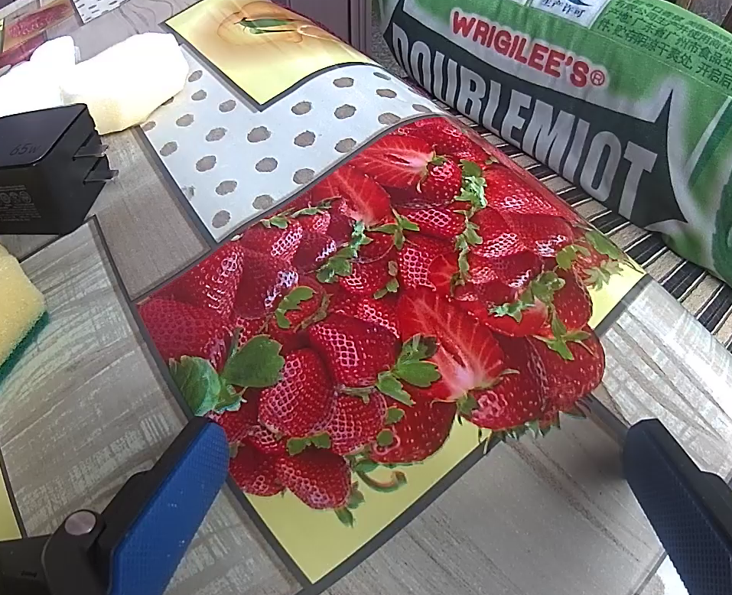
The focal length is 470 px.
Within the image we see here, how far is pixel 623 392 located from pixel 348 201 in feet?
0.343

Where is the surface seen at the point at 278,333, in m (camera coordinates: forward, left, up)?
(0.128, 0.024, -0.010)

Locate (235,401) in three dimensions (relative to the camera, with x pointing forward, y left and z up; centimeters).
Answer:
(11.7, 3.4, -2.6)

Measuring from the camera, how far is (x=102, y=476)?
0.105 metres

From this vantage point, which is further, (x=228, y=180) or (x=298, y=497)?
(x=228, y=180)

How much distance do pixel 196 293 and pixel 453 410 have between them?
0.083m

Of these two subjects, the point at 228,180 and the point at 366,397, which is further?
the point at 228,180

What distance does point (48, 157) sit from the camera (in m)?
0.134

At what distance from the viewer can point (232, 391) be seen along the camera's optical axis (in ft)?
0.389

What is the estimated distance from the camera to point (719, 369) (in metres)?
0.111

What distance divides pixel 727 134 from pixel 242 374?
0.784ft

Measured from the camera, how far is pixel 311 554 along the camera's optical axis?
9.4 cm

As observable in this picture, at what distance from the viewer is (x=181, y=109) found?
0.652 feet

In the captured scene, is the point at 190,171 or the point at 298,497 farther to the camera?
the point at 190,171

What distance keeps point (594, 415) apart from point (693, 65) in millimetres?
195

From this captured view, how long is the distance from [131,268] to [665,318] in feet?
0.565

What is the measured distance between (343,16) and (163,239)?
1360mm

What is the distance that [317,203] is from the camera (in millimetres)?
156

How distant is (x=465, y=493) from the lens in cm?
10.0

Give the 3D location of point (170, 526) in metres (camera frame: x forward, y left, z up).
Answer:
(0.080, 0.040, -0.044)

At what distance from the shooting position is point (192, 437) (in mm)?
96
